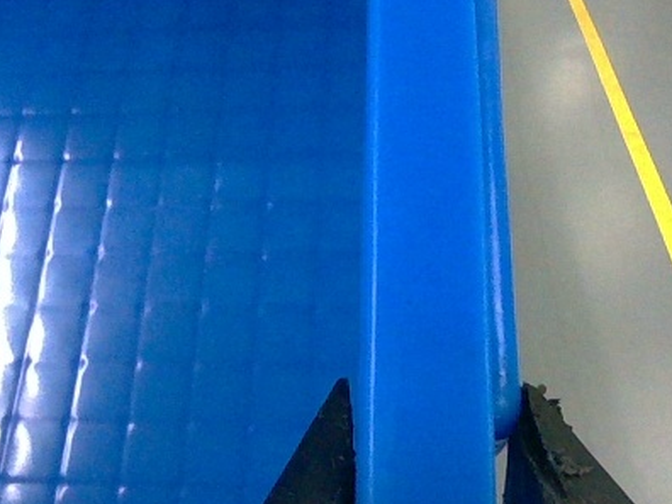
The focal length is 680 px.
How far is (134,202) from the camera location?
0.875ft

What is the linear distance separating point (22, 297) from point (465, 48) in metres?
0.22

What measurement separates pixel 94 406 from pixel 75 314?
0.116 ft

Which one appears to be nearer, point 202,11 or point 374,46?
point 374,46

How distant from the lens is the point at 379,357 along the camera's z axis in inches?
3.17

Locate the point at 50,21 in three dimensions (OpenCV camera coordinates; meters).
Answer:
(-0.126, -0.102, 0.304)

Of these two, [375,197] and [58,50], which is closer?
[375,197]

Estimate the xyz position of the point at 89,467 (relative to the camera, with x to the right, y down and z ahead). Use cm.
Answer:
(-8.3, 7.3, 23.3)

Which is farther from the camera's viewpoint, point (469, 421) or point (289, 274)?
point (289, 274)

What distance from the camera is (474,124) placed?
90mm

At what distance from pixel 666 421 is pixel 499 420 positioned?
1.27m

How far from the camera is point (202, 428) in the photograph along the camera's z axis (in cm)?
23.5

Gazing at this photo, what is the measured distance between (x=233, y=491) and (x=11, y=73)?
0.20 meters

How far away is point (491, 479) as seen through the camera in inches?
2.96

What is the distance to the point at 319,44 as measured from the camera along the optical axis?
11.37 inches

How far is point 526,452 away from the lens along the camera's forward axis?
8.0 cm

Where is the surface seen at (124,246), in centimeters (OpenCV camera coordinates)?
(-7.9, -0.2, 26.0)

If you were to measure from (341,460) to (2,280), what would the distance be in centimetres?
22.4

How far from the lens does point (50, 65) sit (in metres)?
0.30

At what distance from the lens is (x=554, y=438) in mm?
80

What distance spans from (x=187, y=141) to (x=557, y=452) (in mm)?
227
